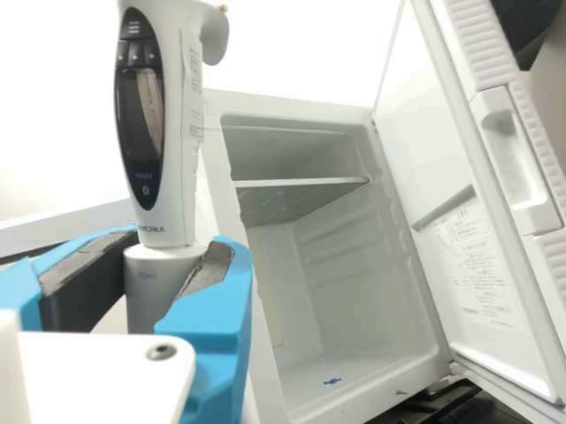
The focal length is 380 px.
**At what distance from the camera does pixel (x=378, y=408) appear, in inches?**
18.6 inches.

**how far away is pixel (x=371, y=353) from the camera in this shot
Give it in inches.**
25.0 inches.

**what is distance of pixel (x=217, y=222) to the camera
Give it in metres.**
0.428 metres.

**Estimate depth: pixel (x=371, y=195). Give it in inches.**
24.7 inches.

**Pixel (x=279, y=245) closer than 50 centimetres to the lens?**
No.

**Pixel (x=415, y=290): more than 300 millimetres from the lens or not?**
Yes.

